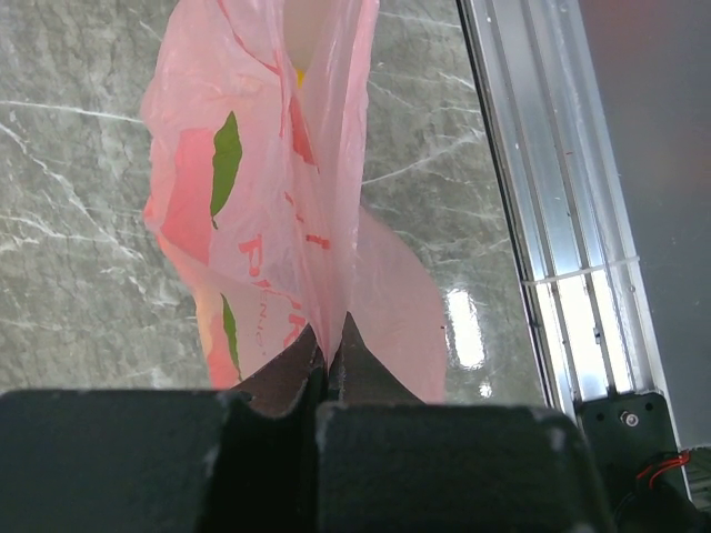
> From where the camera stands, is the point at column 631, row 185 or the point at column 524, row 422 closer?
the point at column 524, row 422
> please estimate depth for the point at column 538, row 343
roughly 0.355 metres
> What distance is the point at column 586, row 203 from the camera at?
roughly 0.357 metres
